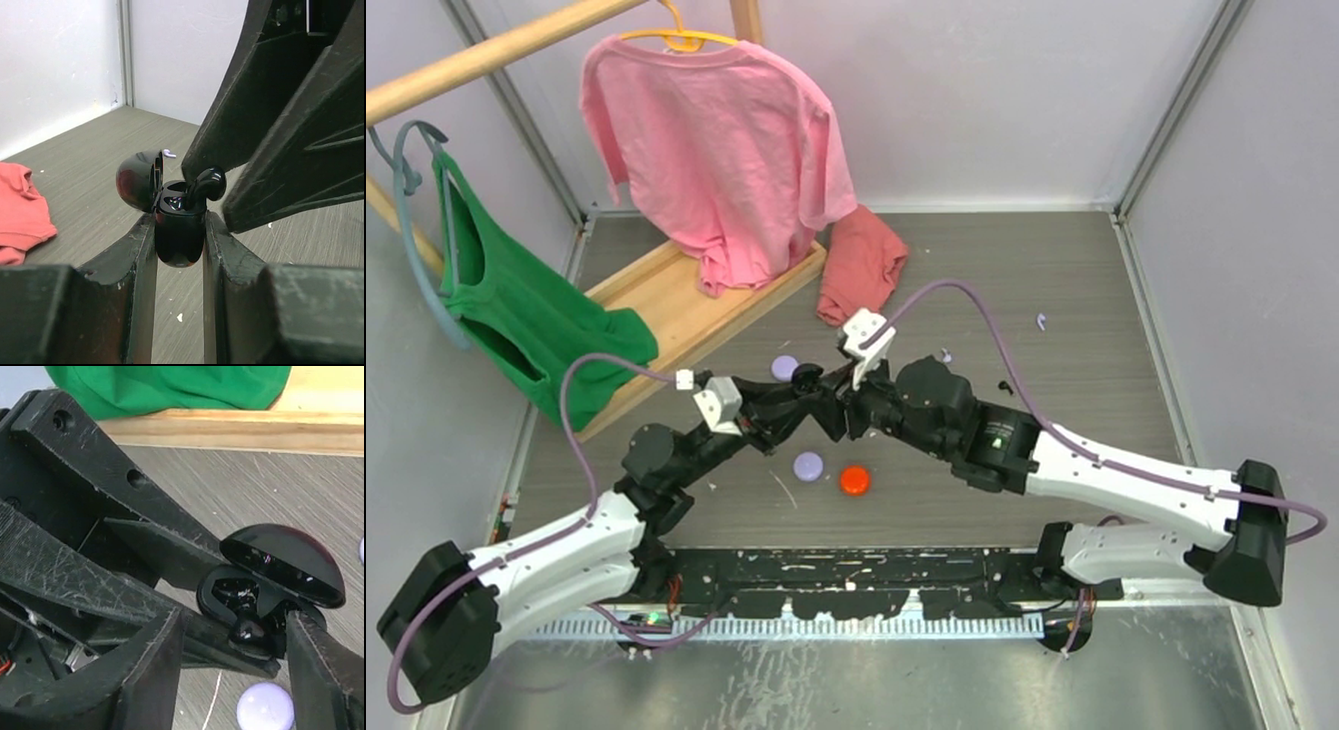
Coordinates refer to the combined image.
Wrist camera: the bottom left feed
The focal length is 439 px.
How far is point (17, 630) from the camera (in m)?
0.44
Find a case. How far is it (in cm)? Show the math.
Position in the image: (274, 569)
Edges: (220, 550), (325, 627)
Size in the image = sqrt((325 - 220)**2 + (627 - 550)**2) = 130 px
Real size ~ 4.6 cm
Distance from the camera = focal length * real size / size in the image = 439 * 4.6 / 130 = 15.5 cm
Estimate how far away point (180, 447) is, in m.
0.55
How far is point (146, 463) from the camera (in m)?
0.54
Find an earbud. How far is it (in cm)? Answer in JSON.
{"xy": [248, 625], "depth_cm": 14.7}
